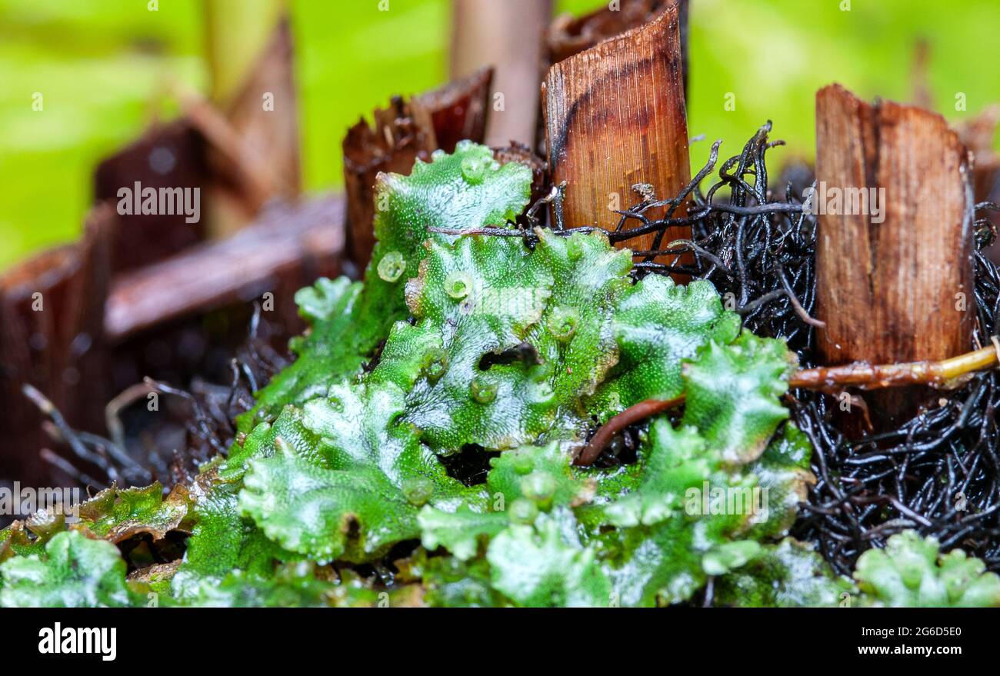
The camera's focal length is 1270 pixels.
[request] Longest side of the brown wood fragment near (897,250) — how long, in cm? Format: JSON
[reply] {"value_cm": 2.7}
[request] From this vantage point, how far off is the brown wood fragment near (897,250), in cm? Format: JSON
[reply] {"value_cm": 10.7}
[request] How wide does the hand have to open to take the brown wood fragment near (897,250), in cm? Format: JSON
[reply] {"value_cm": 1.3}
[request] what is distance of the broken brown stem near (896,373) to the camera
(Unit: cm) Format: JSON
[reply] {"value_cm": 10.8}
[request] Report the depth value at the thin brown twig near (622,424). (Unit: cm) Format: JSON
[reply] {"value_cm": 10.9}
